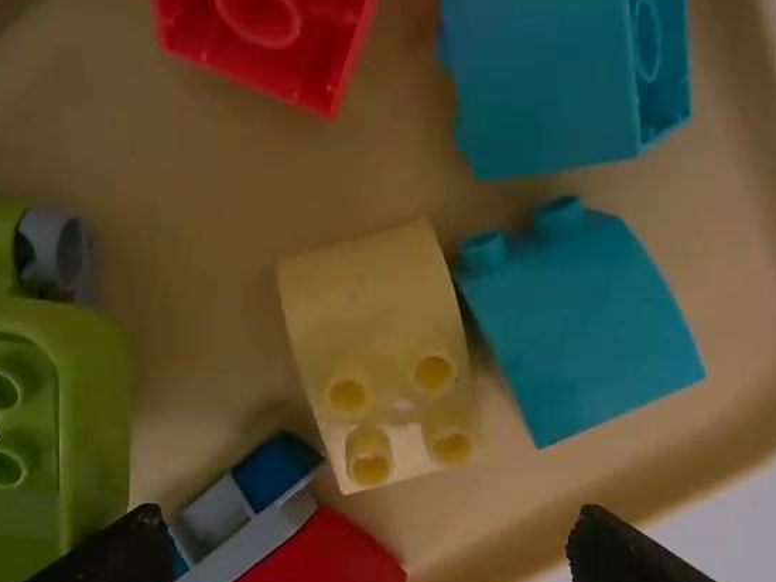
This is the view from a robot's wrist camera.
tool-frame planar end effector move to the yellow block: right 0 centimeters and up 3 centimeters
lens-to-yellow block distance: 10 centimeters
